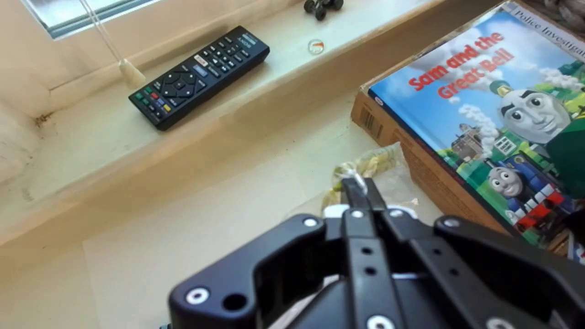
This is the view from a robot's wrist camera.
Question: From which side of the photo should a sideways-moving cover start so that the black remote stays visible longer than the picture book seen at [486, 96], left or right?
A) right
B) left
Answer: A

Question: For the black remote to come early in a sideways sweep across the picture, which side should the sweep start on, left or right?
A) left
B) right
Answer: A

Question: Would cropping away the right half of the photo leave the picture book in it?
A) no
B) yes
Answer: A

